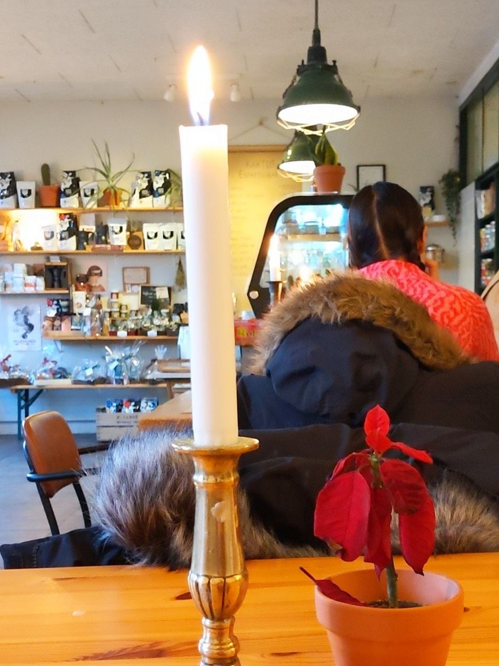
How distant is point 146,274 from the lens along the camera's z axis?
690 centimetres

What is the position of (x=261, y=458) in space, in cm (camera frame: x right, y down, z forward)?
(2, 16, 96)

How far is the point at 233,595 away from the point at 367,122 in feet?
21.5

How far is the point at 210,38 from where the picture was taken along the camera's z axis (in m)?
5.29

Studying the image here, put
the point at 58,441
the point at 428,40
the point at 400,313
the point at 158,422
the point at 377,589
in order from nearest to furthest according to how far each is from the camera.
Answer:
1. the point at 377,589
2. the point at 400,313
3. the point at 158,422
4. the point at 58,441
5. the point at 428,40

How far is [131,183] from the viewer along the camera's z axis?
267 inches

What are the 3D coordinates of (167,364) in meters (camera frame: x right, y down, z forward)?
(-0.48, 0.19, 4.56)

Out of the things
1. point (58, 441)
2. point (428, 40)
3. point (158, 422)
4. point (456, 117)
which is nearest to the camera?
point (158, 422)

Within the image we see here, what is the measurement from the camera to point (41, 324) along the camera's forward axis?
6.94 meters

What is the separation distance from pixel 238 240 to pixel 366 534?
20.9 feet

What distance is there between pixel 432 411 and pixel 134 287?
5830mm

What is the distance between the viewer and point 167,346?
688 cm

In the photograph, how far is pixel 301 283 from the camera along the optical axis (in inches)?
52.9

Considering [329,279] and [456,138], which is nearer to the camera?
[329,279]

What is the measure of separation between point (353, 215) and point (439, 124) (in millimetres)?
5074

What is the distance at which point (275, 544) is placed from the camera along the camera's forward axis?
0.88 meters

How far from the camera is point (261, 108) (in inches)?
265

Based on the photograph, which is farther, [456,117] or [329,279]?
[456,117]

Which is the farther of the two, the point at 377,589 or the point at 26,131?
the point at 26,131

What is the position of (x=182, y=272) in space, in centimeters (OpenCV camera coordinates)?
(-58, -51, 681)

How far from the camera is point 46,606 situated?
2.38 feet

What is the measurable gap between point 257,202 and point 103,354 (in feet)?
6.23

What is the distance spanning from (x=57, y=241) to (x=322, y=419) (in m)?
5.89
